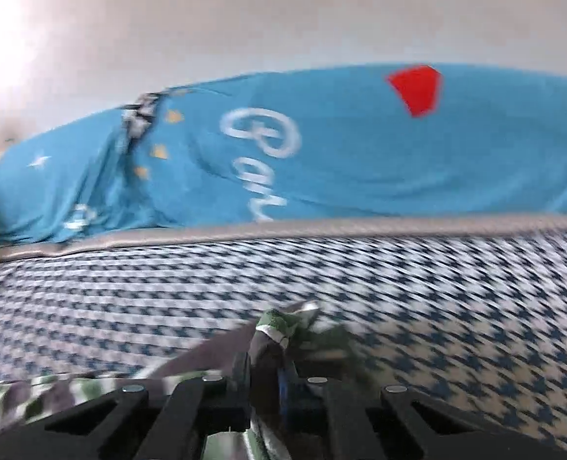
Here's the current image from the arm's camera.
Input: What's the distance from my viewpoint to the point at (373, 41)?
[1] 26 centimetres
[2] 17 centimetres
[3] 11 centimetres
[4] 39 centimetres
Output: 4
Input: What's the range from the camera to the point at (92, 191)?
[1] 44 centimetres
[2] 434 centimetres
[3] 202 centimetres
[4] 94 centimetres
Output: 1
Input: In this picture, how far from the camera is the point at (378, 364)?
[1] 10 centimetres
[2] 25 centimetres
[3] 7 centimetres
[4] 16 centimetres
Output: 2
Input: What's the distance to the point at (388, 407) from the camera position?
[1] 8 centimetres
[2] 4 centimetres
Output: 1
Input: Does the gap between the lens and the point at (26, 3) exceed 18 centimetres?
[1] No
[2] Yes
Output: 2
